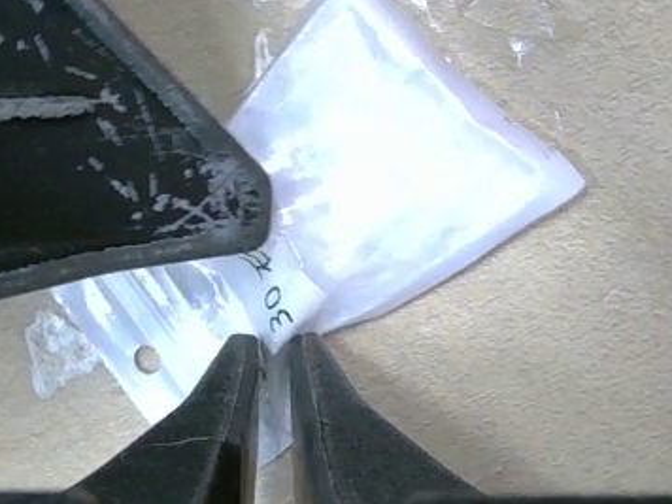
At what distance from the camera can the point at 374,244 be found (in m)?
0.149

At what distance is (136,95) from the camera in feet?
0.371

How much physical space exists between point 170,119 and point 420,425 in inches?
2.83

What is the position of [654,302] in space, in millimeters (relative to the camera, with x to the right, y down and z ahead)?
(53, 9, 141)

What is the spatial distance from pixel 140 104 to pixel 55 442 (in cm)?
8.4

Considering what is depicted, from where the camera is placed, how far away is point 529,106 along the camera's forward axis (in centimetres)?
14.3

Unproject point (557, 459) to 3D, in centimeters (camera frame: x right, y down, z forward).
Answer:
(3.9, 3.7, 14.6)

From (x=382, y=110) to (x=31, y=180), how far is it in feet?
0.214

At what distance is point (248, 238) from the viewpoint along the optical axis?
0.128m

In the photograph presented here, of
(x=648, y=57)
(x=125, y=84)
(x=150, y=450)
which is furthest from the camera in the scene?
(x=648, y=57)

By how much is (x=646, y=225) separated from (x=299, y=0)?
0.072 metres

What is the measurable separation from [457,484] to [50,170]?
6.6 centimetres

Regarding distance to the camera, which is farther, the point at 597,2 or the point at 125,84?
the point at 597,2

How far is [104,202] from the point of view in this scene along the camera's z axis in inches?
4.46

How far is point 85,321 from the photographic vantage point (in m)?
0.162

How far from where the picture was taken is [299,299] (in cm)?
15.2

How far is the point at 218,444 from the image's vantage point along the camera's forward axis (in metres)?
0.092

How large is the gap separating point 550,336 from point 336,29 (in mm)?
66

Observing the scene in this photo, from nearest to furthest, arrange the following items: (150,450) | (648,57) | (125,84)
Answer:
(150,450), (125,84), (648,57)

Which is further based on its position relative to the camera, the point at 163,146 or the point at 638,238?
the point at 638,238

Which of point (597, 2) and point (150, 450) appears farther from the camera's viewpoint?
point (597, 2)

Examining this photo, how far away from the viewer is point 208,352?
0.157 metres

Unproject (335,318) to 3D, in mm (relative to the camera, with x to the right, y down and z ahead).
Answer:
(0, 12, 151)
